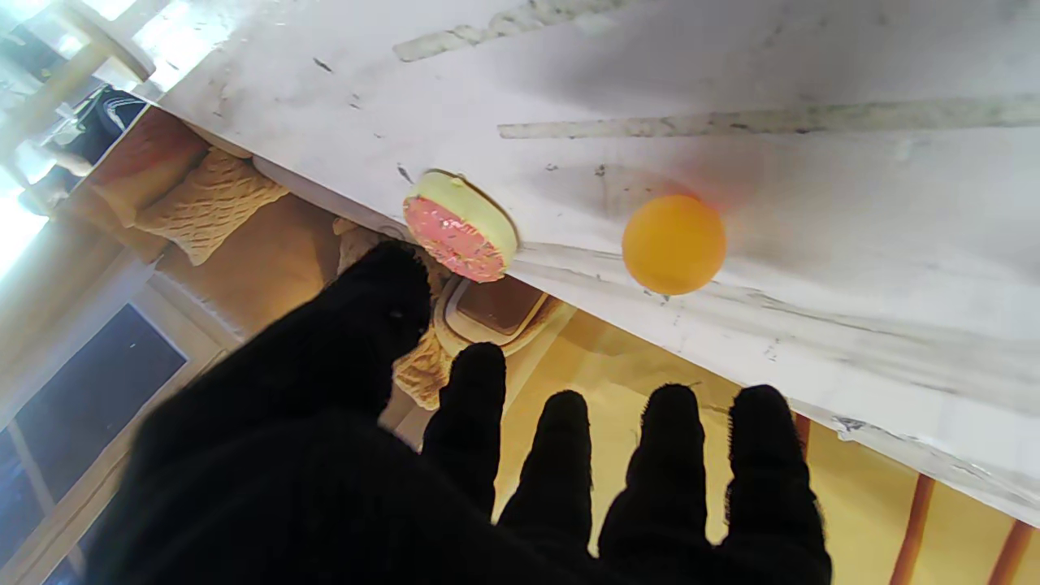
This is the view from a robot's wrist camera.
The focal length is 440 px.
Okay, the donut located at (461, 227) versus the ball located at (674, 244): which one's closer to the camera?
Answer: Looks like the ball.
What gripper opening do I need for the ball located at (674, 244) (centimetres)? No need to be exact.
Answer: About 4 centimetres across.
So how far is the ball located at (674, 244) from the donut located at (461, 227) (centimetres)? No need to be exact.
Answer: Roughly 14 centimetres in a straight line.
